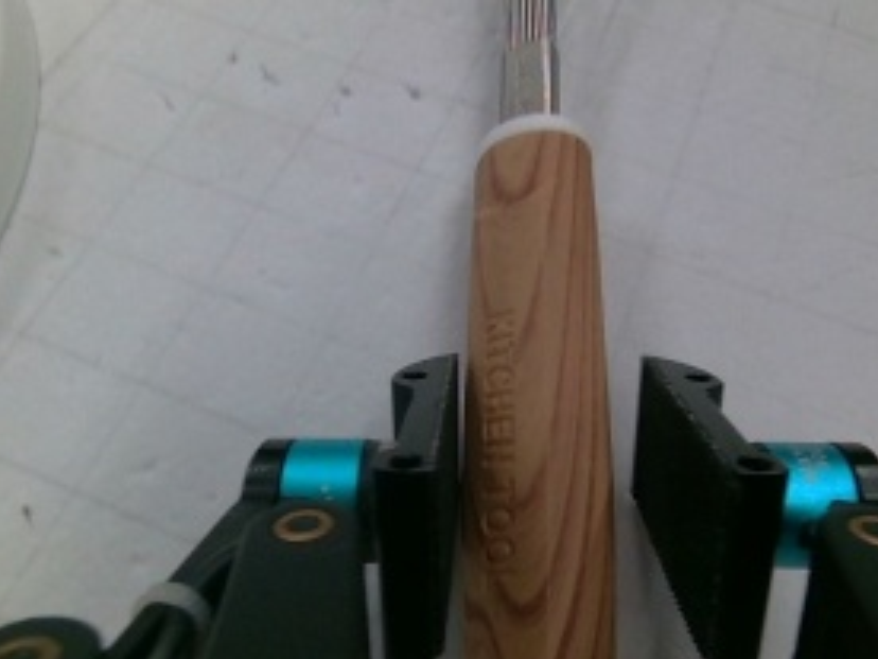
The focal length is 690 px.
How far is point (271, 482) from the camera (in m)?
0.073
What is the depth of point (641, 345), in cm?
12.3
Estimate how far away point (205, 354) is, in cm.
11.7
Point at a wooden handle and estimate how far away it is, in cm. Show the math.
Location: (536, 409)
Opposite edges: (466, 447), (609, 447)
Span in the image = 609 − 466 = 143 px
Physical span ≈ 1.8 cm
Distance = focal length × physical span / span in the image = 690 × 1.8 / 143 = 8.7 cm
